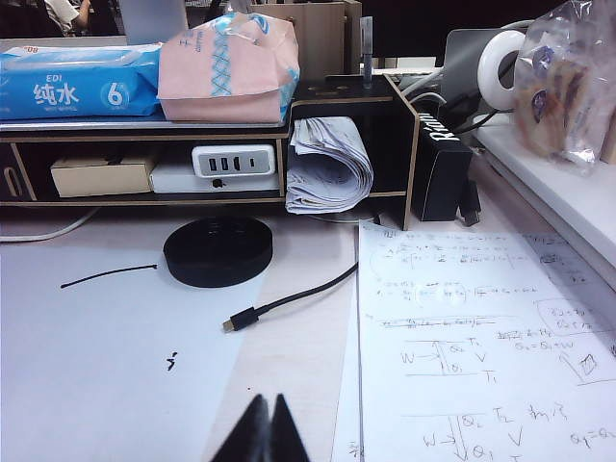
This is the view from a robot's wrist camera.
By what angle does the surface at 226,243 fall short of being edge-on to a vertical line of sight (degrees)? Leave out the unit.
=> 86
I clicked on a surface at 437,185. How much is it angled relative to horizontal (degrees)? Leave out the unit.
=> 88
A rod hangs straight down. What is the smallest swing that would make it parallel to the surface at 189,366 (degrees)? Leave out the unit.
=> 89
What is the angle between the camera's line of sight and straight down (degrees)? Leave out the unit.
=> 59
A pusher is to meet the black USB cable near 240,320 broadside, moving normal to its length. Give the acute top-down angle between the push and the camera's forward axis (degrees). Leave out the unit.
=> 33
